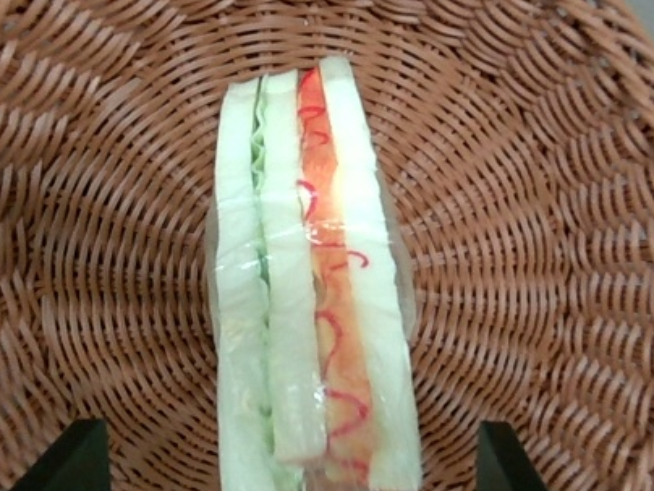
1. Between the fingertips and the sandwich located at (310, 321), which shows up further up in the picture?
the sandwich located at (310, 321)
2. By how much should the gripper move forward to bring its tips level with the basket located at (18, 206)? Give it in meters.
0.088m
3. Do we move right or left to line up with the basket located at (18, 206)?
left
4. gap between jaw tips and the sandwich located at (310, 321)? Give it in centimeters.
3.4cm
